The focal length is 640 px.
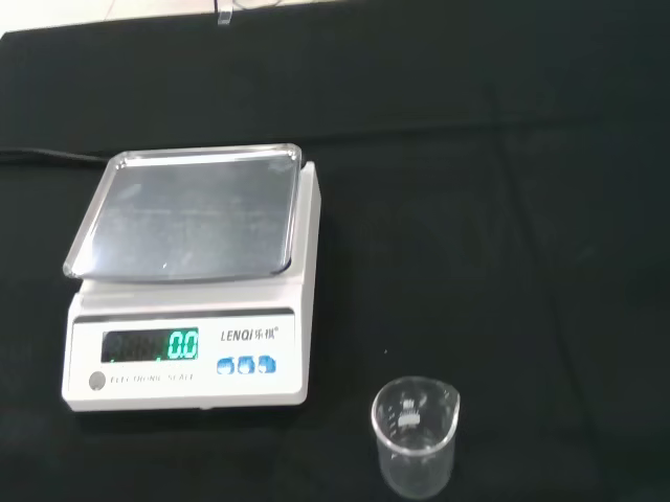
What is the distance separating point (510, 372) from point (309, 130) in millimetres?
370

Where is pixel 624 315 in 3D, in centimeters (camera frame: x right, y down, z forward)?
(23.1, 5.1, 52.0)

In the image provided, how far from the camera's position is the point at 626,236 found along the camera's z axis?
1.891 ft

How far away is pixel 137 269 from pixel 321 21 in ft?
1.734

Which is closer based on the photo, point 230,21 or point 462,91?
point 462,91

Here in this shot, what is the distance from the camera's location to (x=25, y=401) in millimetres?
517

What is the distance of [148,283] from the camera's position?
1.689 ft

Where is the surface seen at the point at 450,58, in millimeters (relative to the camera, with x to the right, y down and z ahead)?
(141, -244, 805)

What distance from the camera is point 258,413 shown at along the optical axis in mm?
490

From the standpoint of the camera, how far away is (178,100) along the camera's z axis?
794mm

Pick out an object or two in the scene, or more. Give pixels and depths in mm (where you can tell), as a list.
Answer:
- scale (192, 289): 511 mm
- beaker (416, 435)

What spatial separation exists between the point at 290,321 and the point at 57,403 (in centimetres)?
19.9

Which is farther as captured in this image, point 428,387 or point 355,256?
point 355,256

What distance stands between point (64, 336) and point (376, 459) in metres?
0.293

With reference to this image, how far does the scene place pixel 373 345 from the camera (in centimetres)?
52.2

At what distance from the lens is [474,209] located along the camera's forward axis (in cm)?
61.7

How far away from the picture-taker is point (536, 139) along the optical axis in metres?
0.680
